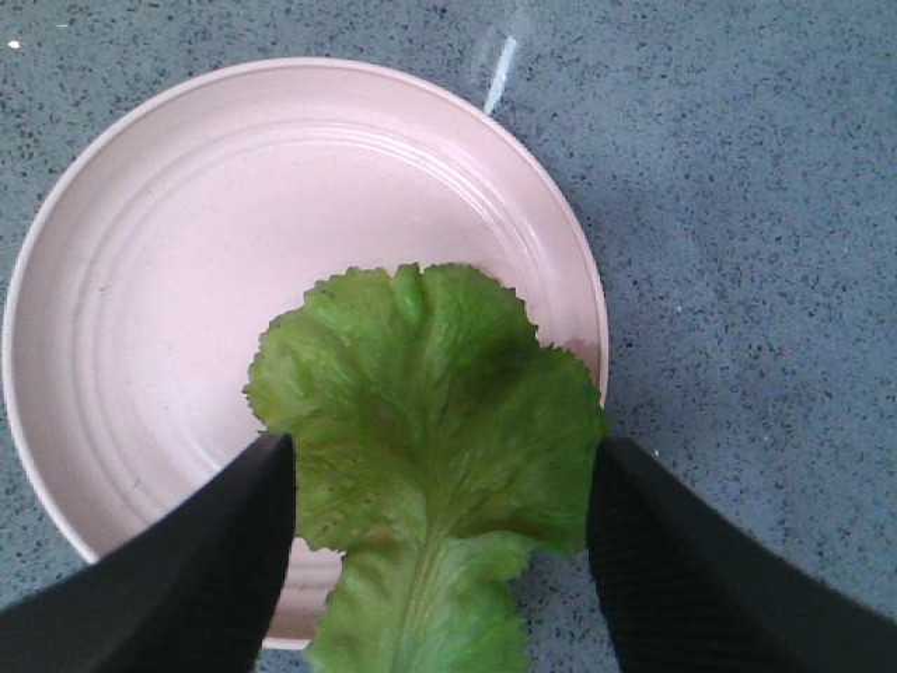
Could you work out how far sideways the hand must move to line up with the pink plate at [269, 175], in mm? left: 64
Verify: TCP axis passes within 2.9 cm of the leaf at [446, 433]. no
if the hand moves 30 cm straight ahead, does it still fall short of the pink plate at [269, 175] no
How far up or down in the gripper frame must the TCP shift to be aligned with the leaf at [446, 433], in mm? down: 41
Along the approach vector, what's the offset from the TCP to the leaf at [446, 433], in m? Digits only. 0.086
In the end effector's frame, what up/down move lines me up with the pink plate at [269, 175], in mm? up: 27
